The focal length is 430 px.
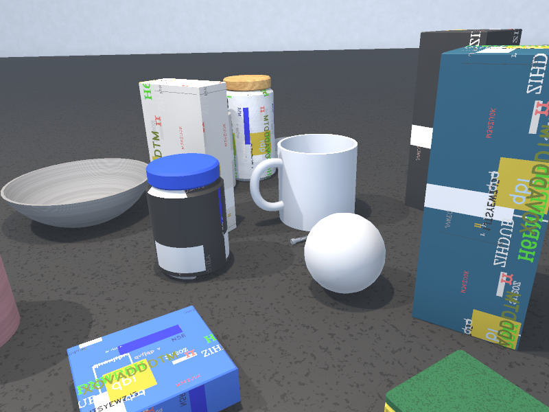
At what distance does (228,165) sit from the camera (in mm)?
454

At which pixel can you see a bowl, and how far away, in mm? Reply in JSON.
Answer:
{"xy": [78, 189], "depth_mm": 578}

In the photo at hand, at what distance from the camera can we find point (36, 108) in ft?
4.241

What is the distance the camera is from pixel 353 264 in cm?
32.7

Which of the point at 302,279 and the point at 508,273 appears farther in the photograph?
the point at 302,279

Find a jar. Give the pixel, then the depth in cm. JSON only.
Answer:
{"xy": [188, 215], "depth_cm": 36.1}

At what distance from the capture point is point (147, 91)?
441 mm

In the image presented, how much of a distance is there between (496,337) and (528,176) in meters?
0.118

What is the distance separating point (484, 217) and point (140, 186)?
364mm

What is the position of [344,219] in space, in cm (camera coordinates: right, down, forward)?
(5.5, 1.1, 34.3)

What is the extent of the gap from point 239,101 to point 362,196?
0.679 ft

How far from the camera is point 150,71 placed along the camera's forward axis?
7.487 feet

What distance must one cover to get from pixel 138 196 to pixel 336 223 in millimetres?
270

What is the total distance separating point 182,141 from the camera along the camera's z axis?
17.15 inches

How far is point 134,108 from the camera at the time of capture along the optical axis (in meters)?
1.228

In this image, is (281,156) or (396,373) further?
(281,156)

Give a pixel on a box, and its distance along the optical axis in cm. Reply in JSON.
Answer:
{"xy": [485, 191], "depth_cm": 27.0}

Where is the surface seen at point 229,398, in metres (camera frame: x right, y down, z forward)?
(-0.027, 0.115, 0.257)

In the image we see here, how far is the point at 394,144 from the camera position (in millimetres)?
791

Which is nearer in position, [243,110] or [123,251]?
[123,251]
